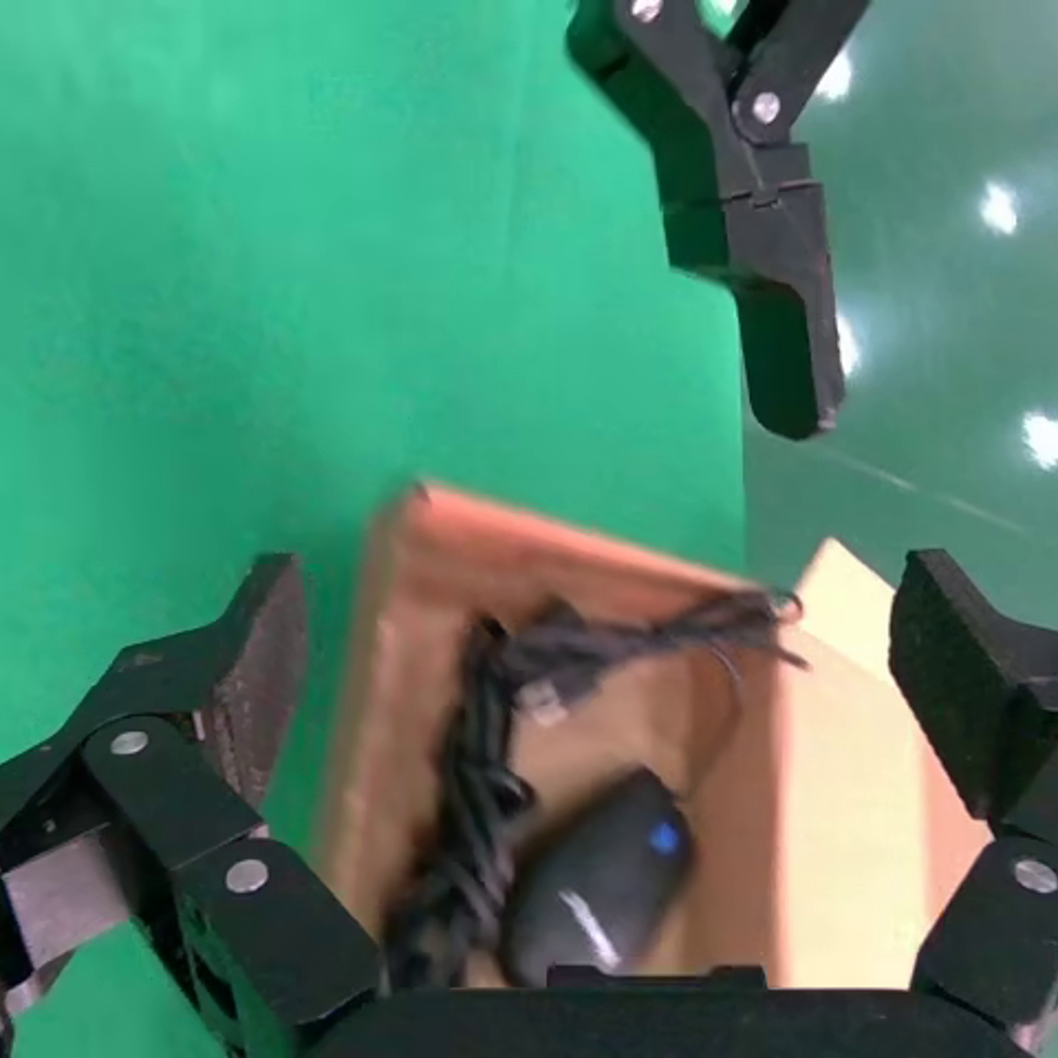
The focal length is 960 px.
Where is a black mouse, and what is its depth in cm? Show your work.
Position in the image: (598, 871)
Opposite edges: (546, 842), (652, 948)
Size in the image = √((652 − 546)² + (948 − 842)²) = 150 px
True size ≈ 6.3 cm
Distance = focal length × true size / size in the image = 960 × 6.3 / 150 = 40.3 cm
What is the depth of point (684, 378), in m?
0.489
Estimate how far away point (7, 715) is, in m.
0.301
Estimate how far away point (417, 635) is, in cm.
38.9
